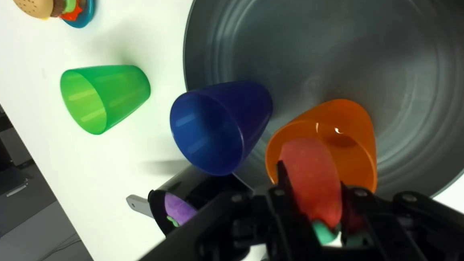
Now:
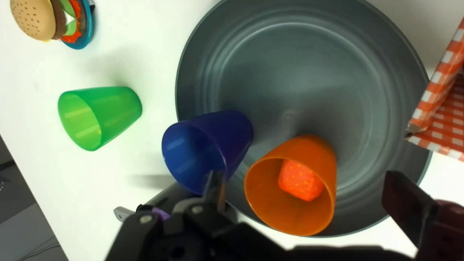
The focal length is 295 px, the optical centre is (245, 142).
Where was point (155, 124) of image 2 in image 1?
[165, 102]
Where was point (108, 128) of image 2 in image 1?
[114, 108]
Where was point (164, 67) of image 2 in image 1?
[171, 39]
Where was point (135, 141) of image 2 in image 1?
[145, 126]
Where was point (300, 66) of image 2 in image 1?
[326, 19]
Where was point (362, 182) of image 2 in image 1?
[403, 155]
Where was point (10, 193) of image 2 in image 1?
[34, 190]
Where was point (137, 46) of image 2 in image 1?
[141, 18]
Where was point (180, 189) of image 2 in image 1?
[195, 172]
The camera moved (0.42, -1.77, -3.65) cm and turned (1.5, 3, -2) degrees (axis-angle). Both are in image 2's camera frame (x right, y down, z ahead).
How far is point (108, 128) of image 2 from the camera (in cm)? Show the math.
Match in image 1: (114, 108)
Lens distortion: small
Corrected for the turn = (114, 108) rotated by (-1.5, -3, 2) degrees = (97, 110)
Disparity in y = 110 − 128 = -18 px
Pixels from centre = 110 − 142 = -32 px
Depth = (focal length × move down − pixels from centre × move ahead) / disparity = (295 × (-1.77) − (-32) × (-3.65)) / (-18) = (-522.15 − 116.8) / (-18) = -638.95 / (-18) = 35.5 cm
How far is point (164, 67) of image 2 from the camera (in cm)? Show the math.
Match in image 1: (171, 39)
Lens distortion: small
Corrected for the turn = (171, 39) rotated by (-1.5, -3, 2) degrees = (159, 43)
Disparity in y = 43 − 67 = -24 px
Pixels from centre = 43 − 142 = -99 px
Depth = (focal length × move down − pixels from centre × move ahead) / disparity = (295 × (-1.77) − (-99) × (-3.65)) / (-24) = (-522.15 − 361.35) / (-24) = -883.5 / (-24) = 36.8 cm
